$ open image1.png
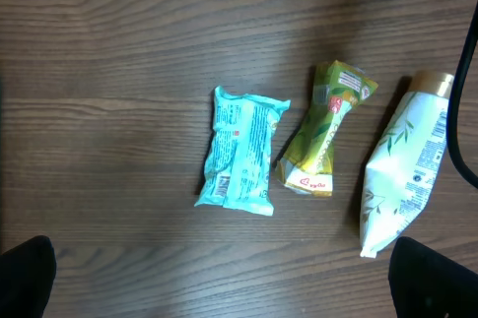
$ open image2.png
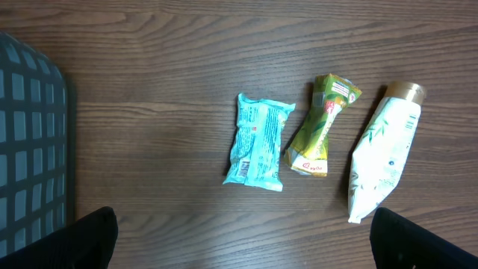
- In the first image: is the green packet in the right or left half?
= right
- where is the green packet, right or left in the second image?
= right
